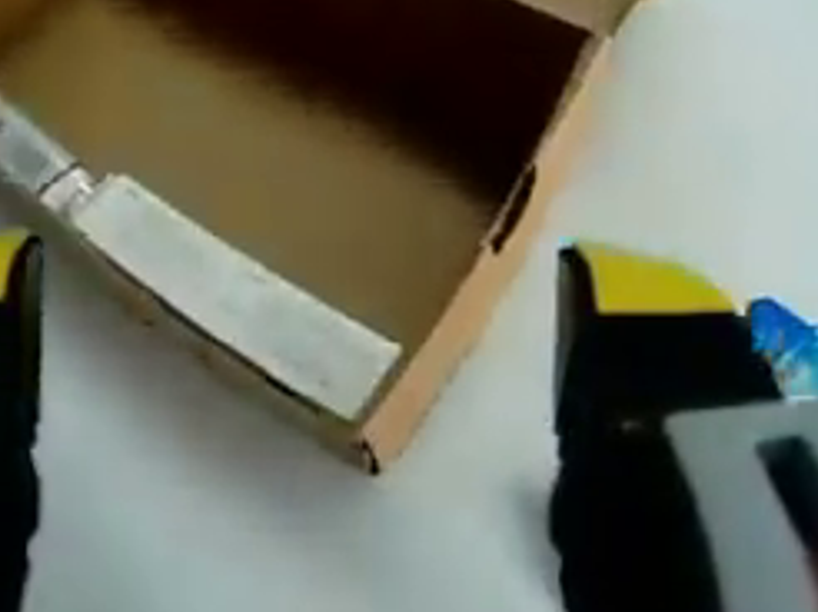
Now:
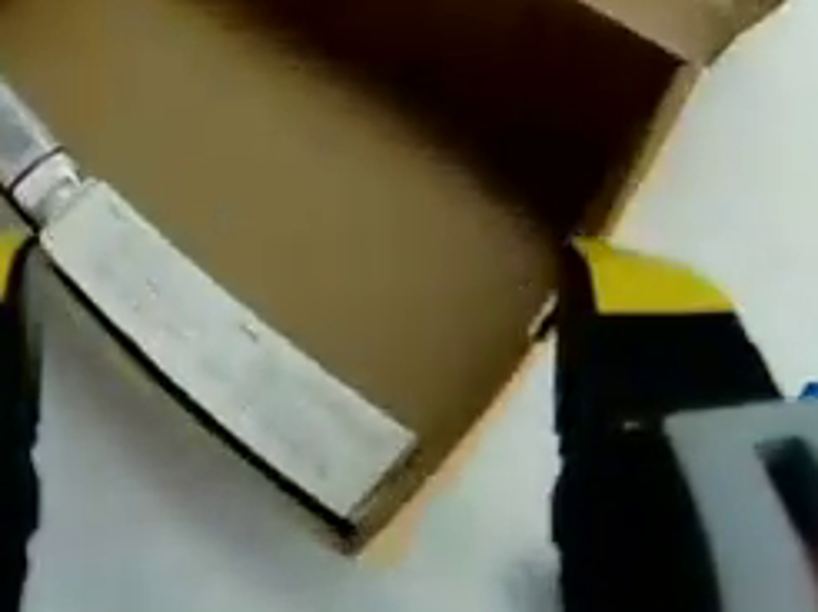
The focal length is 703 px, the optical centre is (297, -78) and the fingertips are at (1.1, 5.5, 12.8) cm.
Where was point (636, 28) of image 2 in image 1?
[551, 11]
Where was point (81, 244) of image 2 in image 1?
[106, 222]
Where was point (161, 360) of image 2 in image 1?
[180, 304]
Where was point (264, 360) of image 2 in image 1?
[271, 299]
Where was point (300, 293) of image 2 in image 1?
[296, 245]
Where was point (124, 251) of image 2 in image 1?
[144, 224]
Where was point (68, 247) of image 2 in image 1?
[95, 226]
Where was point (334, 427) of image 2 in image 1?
[334, 349]
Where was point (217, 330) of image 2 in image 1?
[229, 278]
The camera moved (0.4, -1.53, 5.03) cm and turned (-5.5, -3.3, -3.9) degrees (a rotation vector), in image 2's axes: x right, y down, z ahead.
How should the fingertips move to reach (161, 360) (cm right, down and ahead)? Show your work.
Match in image 1: (180, 304)
Lens distortion: too large to triangulate
Depth by eye: about 14.7 cm
Right of the camera: about -3.4 cm
Down from the camera: about 10.8 cm
From the fingertips = (right, down, depth) - fingertips = (-3.4, 10.8, 14.7) - (1.1, 5.5, 12.8) = (-4.5, 5.3, 1.9) cm
If I closed now, would that point be between the fingertips? no
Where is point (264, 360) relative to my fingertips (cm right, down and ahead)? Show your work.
Match in image 1: (271, 299)
Lens distortion: too large to triangulate
Depth by eye: about 14.8 cm
Right of the camera: about -0.8 cm
Down from the camera: about 10.7 cm
From the fingertips = (right, down, depth) - fingertips = (-0.8, 10.7, 14.8) - (1.1, 5.5, 12.8) = (-1.9, 5.2, 2.0) cm
If I closed now, would that point be between the fingertips? no
